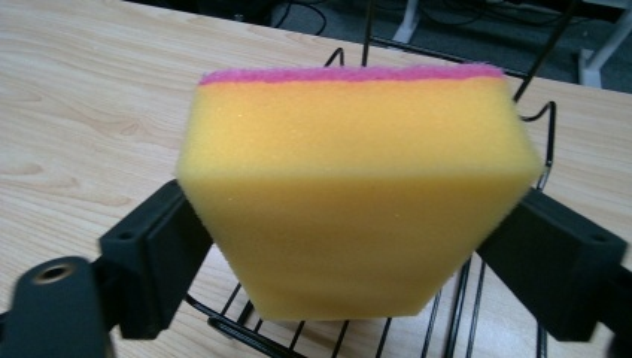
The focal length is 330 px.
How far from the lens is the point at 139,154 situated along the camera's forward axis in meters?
0.252

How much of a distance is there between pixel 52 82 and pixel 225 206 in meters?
0.358

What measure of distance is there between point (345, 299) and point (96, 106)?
29.4 centimetres

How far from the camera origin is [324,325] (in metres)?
0.176

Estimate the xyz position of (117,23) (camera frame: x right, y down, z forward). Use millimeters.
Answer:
(-227, -178, 368)

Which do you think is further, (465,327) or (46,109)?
(46,109)

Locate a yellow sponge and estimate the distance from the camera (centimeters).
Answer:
(358, 187), 5.1 centimeters

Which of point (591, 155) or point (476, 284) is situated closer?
point (476, 284)

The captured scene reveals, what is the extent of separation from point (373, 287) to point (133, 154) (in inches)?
9.10

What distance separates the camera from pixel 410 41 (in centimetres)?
148.3

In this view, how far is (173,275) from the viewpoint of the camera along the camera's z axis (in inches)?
2.87

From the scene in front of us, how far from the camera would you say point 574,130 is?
0.256 meters

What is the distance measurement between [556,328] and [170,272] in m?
0.085

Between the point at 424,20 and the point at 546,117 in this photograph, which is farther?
the point at 424,20

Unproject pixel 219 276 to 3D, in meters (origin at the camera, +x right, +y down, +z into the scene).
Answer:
(-0.057, 0.059, 0.193)

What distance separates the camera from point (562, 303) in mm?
67

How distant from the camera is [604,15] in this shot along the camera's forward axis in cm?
152.4

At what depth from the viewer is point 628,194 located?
8.69 inches

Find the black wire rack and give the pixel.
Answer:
(447, 328)
